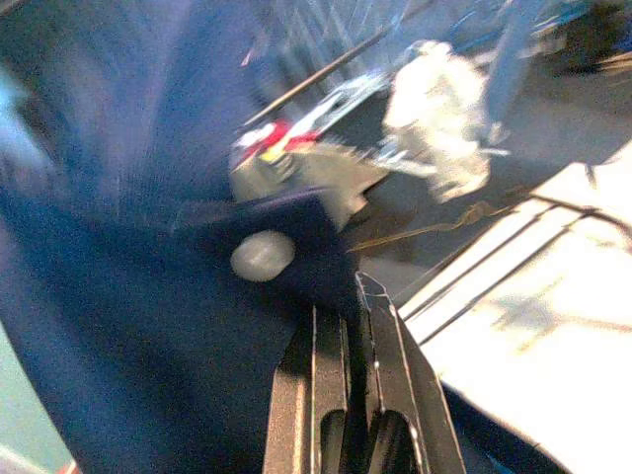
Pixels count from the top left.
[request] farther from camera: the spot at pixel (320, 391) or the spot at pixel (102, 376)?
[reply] Probably the spot at pixel (102, 376).
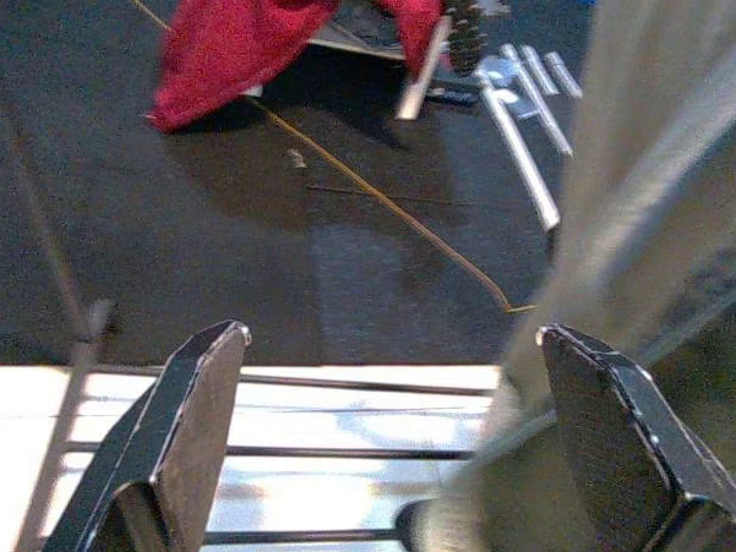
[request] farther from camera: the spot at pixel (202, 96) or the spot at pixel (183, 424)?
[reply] Probably the spot at pixel (202, 96).
